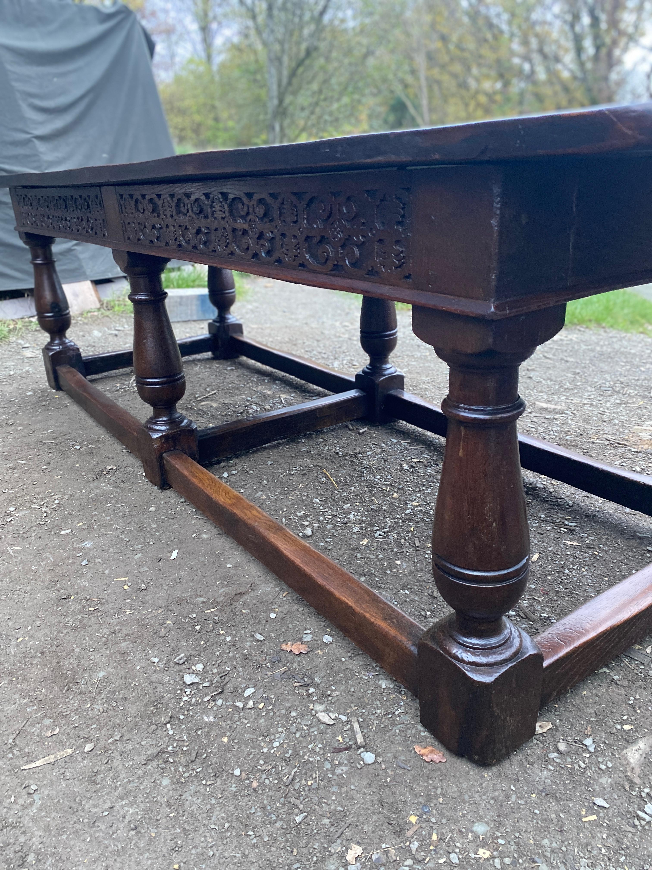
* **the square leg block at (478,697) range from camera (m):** 1.17
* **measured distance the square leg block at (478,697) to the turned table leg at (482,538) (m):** 0.22
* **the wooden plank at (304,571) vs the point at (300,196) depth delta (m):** 0.25
